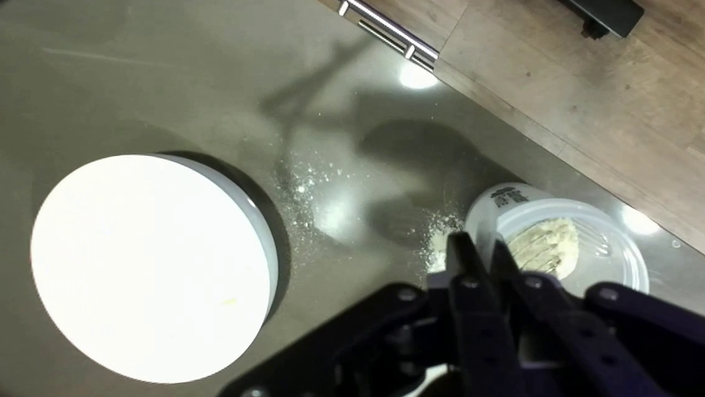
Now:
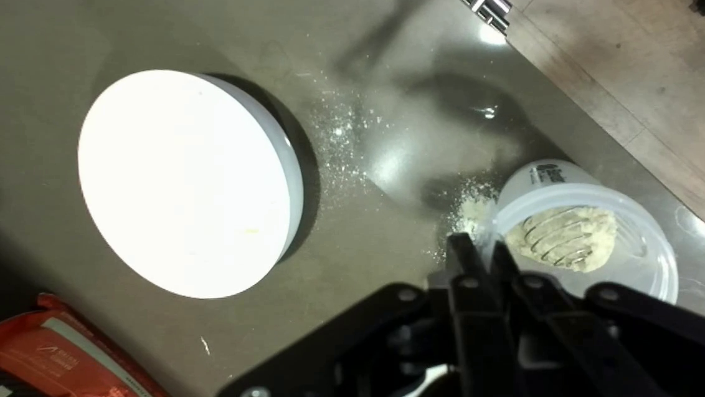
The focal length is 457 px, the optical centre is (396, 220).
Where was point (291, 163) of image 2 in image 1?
[261, 226]
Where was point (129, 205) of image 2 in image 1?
[94, 299]
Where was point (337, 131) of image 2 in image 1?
[300, 189]
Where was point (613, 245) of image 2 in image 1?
[577, 251]
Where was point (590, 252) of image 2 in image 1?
[559, 261]
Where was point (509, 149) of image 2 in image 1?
[465, 180]
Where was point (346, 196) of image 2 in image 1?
[317, 250]
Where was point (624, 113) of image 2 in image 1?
[545, 133]
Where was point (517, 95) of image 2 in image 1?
[464, 130]
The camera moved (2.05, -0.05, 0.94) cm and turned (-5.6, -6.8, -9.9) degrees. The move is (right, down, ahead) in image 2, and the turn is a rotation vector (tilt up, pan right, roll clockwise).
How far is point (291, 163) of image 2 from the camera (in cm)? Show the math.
In image 1: (261, 226)
Lens distortion: small
Corrected for the turn = (261, 226) rotated by (5.6, 6.8, 9.9) degrees = (322, 164)
Shift in x = 322 - 291 = 31 px
Pixels from centre = 322 - 396 = -74 px
Depth = (focal length * move right - pixels from centre * move ahead) / shift = (457 * 2.05 - (-74) * 0.94) / 31 = (936.85 - (-69.56)) / 31 = 1006.41 / 31 = 32.5 cm
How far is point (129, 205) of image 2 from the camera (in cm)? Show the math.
In image 1: (94, 299)
Lens distortion: small
Corrected for the turn = (94, 299) rotated by (5.6, 6.8, 9.9) degrees = (163, 206)
Shift in x = 163 - 129 = 34 px
Pixels from centre = 163 - 396 = -233 px
Depth = (focal length * move right - pixels from centre * move ahead) / shift = (457 * 2.05 - (-233) * 0.94) / 34 = (936.85 - (-219.02)) / 34 = 1155.87 / 34 = 34.0 cm
